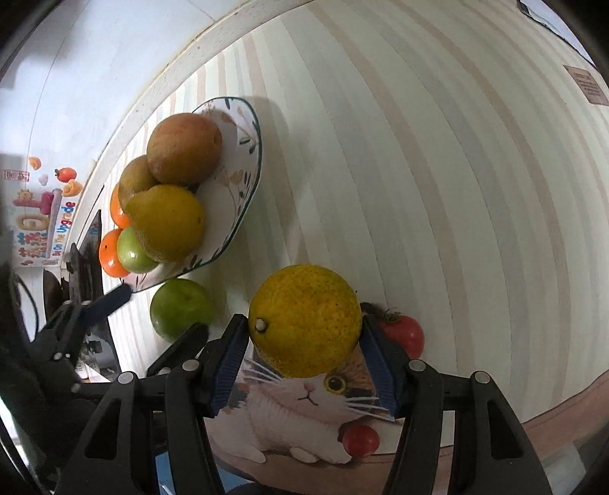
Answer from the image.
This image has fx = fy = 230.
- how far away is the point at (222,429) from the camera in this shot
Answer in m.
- I'd say 0.201m.
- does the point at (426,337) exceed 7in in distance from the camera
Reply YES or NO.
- NO.
